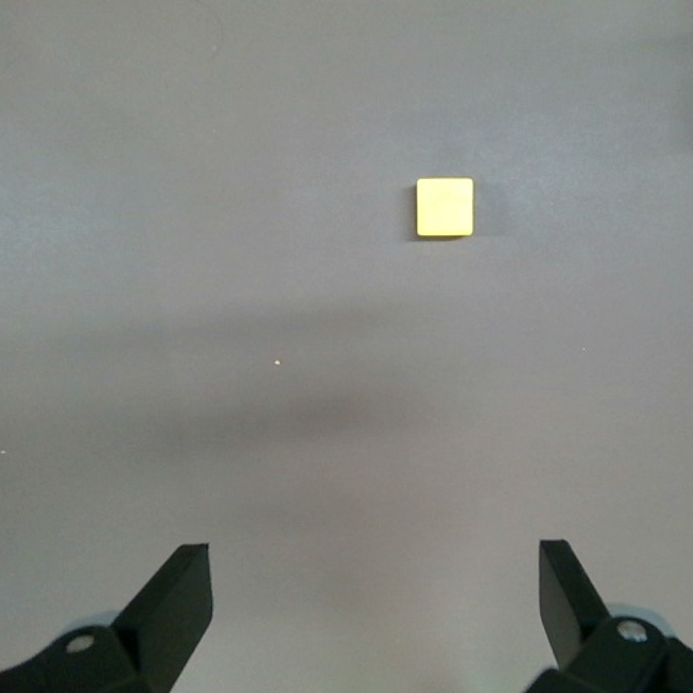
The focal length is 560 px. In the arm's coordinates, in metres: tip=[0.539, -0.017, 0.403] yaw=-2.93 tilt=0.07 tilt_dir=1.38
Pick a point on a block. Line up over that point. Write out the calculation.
Block: pixel (443, 208)
Where the gripper would land: (409, 334)
Offset right in the image ~ 0.033 m
Offset up in the image ~ 0.120 m
Image right, in the arm's axes = (cos(yaw), sin(yaw)) = (cos(-2.93), sin(-2.93)) = (-0.978, -0.210)
Image up, in the arm's axes = (-sin(yaw), cos(yaw)) = (0.210, -0.978)
Move = offset right * image right + offset up * image up = 0.033 * (-0.978, -0.210) + 0.120 * (0.210, -0.978) = (-0.007, -0.124) m
Target = tip + move = (0.539, -0.017) + (-0.007, -0.124) = (0.532, -0.141) m
Length of the move = sqrt((-0.007)**2 + (-0.124)**2) = 0.124 m
Lined up to begin with (within 0.02 m)? 0.124 >= 0.02, so no
